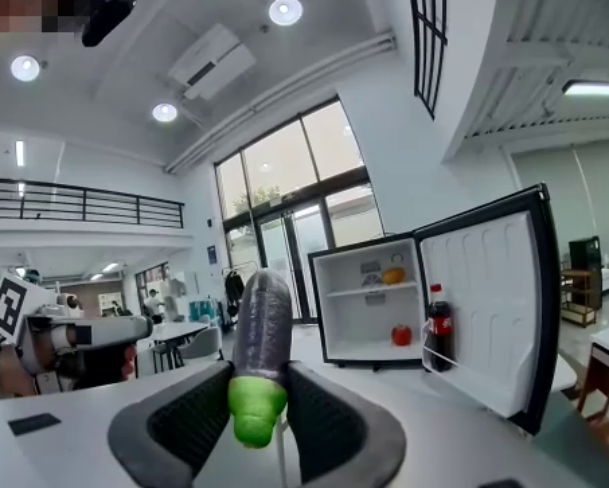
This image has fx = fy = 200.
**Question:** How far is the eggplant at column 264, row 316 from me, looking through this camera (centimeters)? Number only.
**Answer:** 10.1

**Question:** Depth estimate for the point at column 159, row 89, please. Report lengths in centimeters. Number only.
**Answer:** 288.5

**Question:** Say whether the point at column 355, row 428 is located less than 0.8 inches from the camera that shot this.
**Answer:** no

